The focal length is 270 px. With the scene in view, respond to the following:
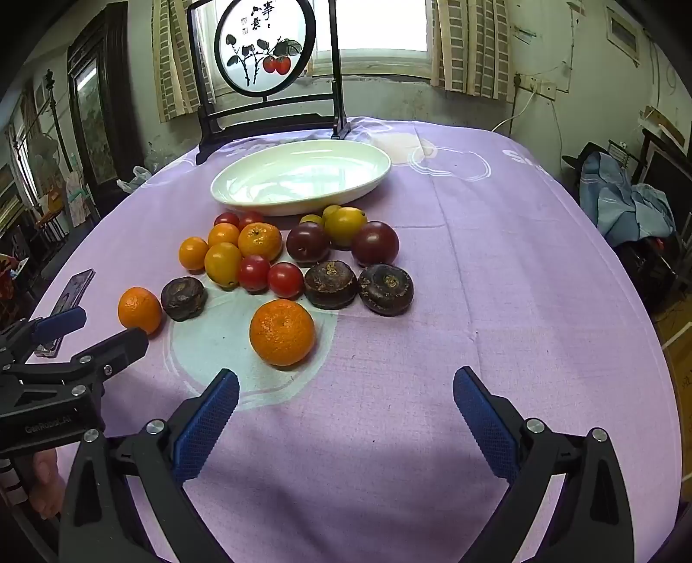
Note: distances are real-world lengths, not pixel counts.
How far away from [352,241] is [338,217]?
32 mm

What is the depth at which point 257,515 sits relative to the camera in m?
0.106

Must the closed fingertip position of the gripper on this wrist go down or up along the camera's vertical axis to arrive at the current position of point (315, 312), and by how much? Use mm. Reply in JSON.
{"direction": "up", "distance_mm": 23}

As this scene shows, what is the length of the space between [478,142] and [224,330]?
587 millimetres

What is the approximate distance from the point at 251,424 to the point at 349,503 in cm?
7.8

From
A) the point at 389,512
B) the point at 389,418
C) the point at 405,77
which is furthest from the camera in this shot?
the point at 405,77

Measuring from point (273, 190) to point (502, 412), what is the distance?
0.364 meters

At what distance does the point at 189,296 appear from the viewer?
0.198 metres

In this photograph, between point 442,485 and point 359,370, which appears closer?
point 442,485

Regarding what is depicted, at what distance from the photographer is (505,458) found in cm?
6.0

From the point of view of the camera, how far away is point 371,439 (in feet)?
0.454

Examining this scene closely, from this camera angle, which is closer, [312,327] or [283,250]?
[312,327]

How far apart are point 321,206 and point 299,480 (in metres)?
0.245

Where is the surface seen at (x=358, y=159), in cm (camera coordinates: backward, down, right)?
(-38.5, -21.5, 1.7)

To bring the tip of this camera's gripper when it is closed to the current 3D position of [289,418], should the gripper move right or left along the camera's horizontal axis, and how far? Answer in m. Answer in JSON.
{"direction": "left", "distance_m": 0.037}

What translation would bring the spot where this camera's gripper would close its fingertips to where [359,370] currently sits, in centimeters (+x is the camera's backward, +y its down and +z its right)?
(-4.1, 1.4, 0.6)

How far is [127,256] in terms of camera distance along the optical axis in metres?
0.280

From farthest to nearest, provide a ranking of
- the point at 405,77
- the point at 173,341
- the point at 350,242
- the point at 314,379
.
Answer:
1. the point at 405,77
2. the point at 350,242
3. the point at 173,341
4. the point at 314,379

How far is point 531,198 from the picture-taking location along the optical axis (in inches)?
12.26

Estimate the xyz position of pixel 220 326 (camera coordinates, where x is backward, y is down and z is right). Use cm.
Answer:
(-19.9, 2.6, -10.4)

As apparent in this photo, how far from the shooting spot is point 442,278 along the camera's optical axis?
0.728 ft

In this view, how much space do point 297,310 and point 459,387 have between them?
0.109 metres

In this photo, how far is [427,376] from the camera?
163 mm

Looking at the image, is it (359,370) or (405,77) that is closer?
(359,370)

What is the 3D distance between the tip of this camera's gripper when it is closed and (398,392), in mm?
49

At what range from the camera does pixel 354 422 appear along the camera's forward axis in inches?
5.78

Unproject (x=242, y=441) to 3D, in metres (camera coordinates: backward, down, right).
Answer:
(-0.138, 0.091, -0.065)
